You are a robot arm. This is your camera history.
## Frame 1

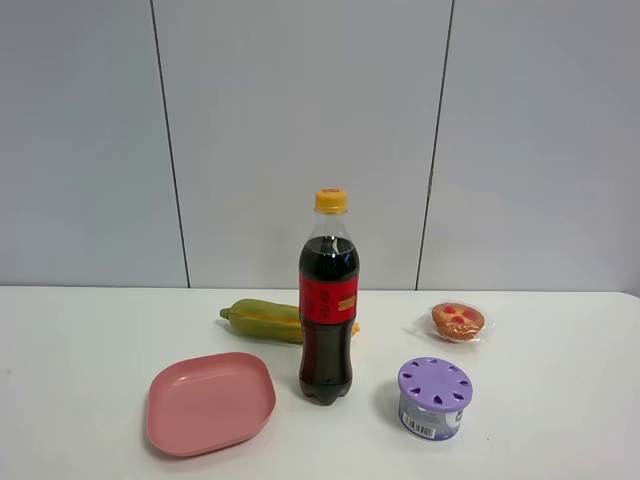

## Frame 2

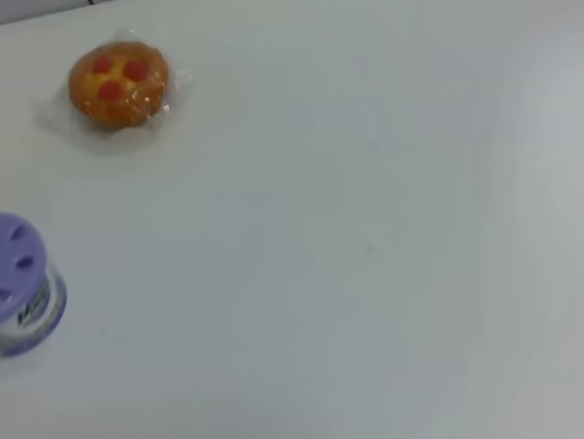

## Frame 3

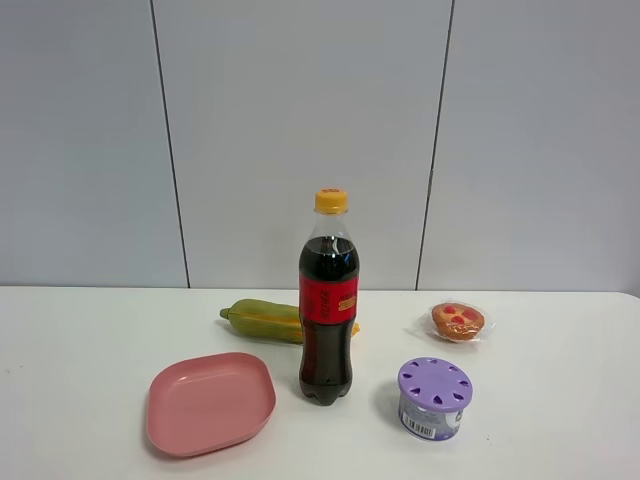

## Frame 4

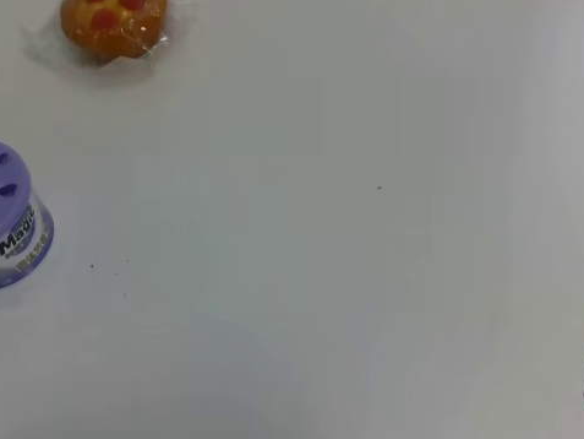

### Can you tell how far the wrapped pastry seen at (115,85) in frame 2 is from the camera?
about 55.9 centimetres

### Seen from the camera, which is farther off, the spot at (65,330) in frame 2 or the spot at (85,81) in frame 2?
the spot at (85,81) in frame 2

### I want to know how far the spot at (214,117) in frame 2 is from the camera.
about 57.3 centimetres

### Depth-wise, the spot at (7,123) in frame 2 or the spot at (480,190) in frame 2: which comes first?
the spot at (480,190) in frame 2

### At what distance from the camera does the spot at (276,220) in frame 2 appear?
about 50.5 centimetres

